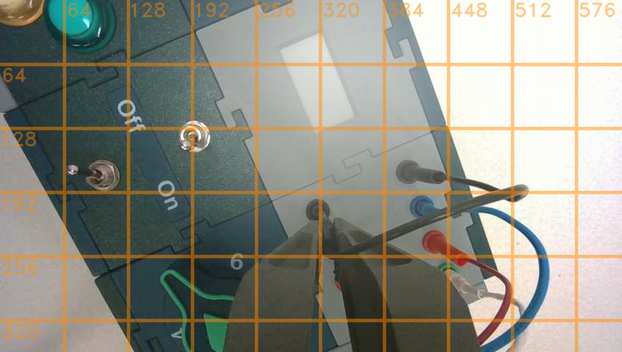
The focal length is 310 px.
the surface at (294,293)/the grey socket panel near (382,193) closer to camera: The surface at (294,293)
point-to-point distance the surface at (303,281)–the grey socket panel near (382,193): 11 centimetres
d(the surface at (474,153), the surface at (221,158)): 15 centimetres
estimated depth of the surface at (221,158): 17 centimetres
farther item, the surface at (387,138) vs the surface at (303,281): The surface at (387,138)
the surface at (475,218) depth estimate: 19 centimetres
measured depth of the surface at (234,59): 17 centimetres
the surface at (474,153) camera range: 18 centimetres
